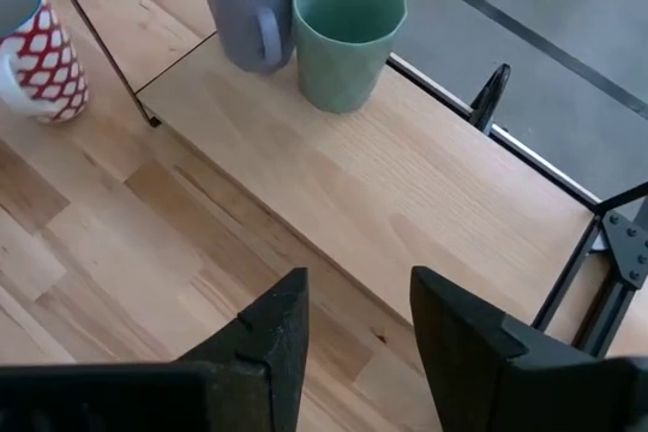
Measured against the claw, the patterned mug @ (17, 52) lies left.
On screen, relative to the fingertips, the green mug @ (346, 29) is higher.
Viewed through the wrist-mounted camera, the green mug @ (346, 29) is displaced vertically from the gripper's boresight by 9 cm up.
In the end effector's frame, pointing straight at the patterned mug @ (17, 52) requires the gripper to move up.
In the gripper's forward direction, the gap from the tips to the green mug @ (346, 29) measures 27 cm.
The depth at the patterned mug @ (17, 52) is 30 cm.
